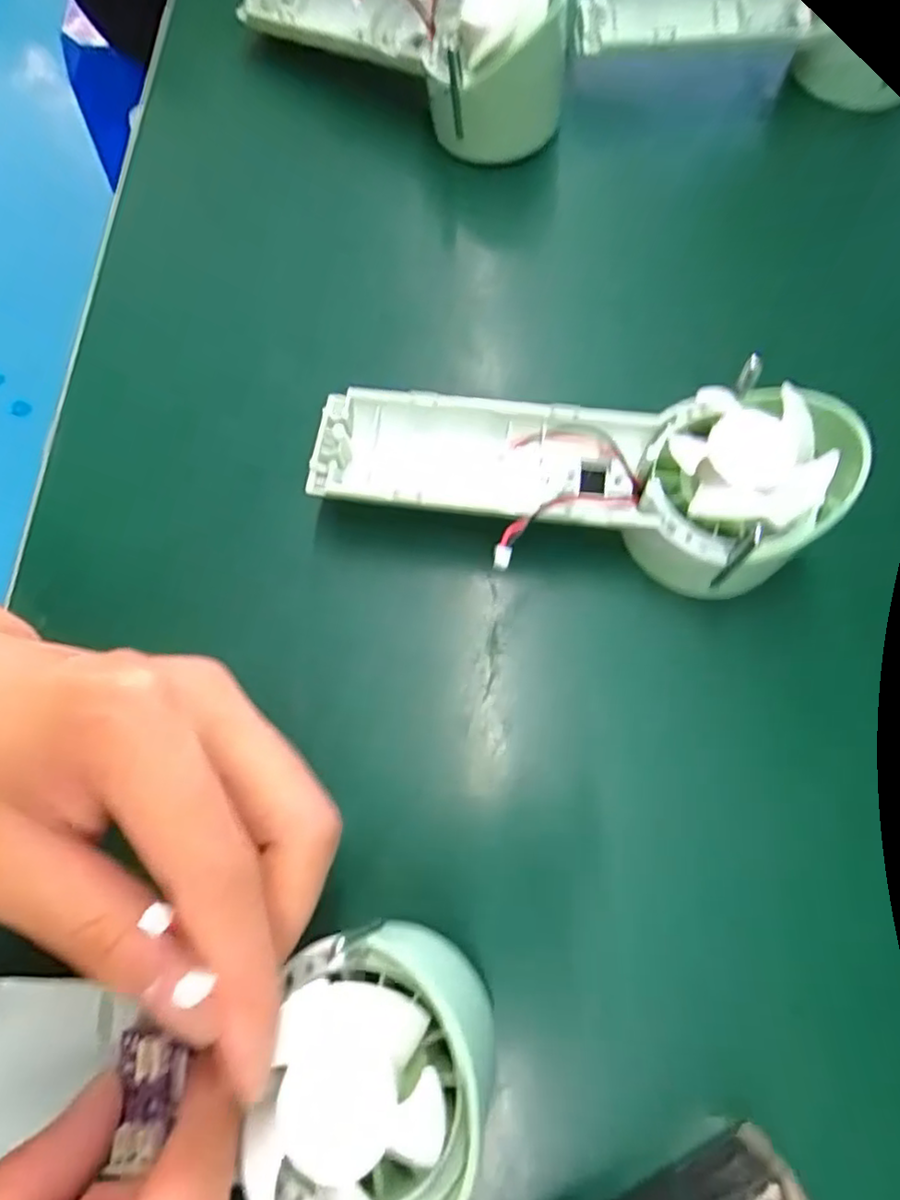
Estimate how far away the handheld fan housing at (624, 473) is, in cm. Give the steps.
Endpoints: (305, 491), (872, 448)
Actual span: about 19.4 cm
Apparent span = sqrt((872 - 305)^2 + (491 - 448)^2) = 569 px
Focal length: about 650 px
Distance from the camera = focal length * actual span / apparent span = 650 * 19.4 / 569 = 22.2 cm
